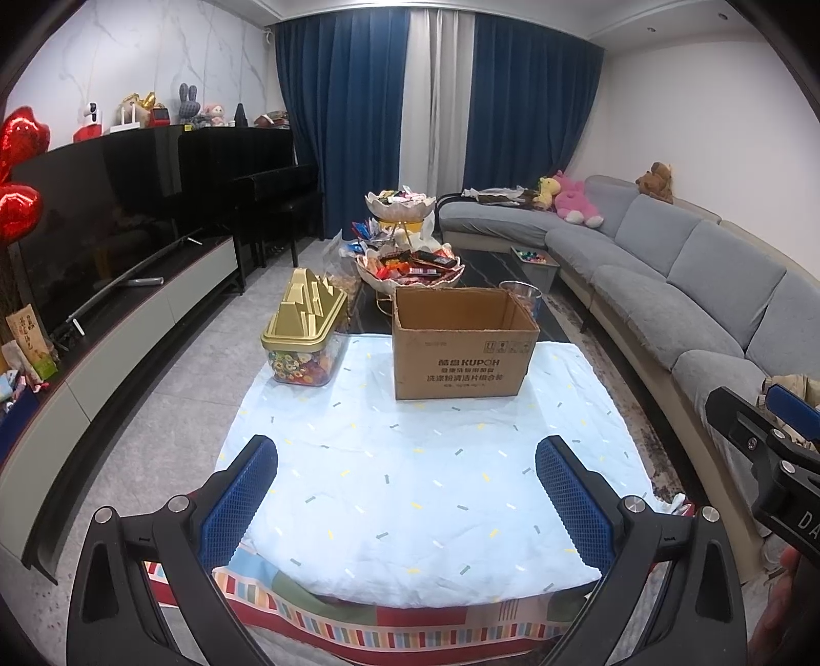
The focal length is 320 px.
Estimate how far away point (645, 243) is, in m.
1.532
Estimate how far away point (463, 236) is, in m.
2.047
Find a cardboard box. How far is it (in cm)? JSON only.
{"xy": [459, 343], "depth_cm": 48.1}
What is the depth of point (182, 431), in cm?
91.3
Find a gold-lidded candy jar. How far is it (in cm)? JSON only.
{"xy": [303, 340], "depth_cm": 51.7}
